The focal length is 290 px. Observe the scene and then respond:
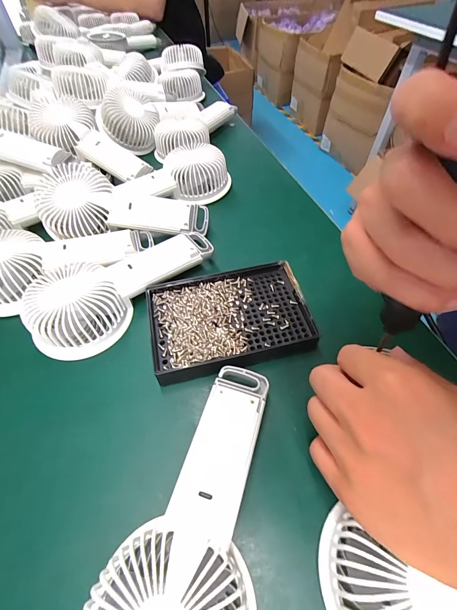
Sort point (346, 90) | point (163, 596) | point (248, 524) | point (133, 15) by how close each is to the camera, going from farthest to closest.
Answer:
1. point (346, 90)
2. point (133, 15)
3. point (248, 524)
4. point (163, 596)

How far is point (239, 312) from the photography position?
259mm

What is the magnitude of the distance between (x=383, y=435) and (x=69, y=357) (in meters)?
0.237

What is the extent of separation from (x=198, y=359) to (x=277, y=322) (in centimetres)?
7.7

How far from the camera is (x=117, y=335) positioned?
0.854 feet

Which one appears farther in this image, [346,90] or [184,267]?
[346,90]

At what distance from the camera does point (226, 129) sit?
1.596 feet

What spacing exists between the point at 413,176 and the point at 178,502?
0.202 m

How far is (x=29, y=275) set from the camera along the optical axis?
0.879 ft

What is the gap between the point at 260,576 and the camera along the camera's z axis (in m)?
0.168

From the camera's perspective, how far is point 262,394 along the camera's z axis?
0.209m

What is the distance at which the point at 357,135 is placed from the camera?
1.540 meters

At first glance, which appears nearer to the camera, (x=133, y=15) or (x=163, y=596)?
(x=163, y=596)

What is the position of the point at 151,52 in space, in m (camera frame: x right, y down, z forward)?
(-0.195, -0.641, 0.728)

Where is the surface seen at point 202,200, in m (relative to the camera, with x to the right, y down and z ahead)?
(-0.034, -0.134, 0.370)

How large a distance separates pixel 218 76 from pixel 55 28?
826mm

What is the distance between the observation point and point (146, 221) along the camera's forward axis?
314 millimetres

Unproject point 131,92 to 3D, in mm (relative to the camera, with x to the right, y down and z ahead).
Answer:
(-140, -306, 414)

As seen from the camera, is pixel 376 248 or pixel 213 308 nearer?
pixel 376 248

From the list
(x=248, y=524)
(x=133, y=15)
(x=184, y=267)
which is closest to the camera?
(x=248, y=524)

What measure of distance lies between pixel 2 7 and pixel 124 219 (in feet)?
2.755

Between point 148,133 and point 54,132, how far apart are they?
12.3cm

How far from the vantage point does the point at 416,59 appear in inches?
37.89
